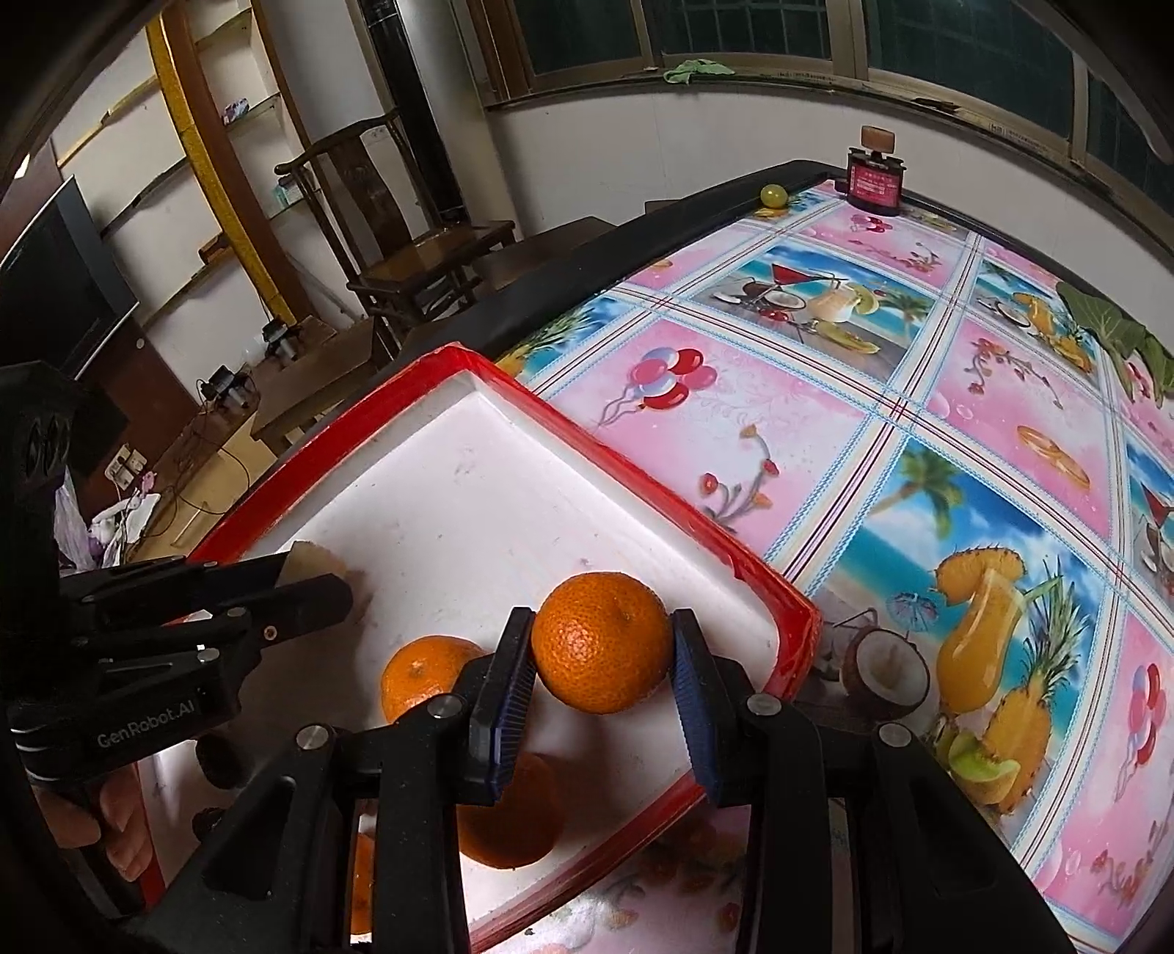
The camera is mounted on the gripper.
The real-world distance between the orange at (601, 637) and the tray at (454, 488) is approximately 11.2 centimeters.
The real width of the orange at (601, 637) is roughly 3.4 centimeters.
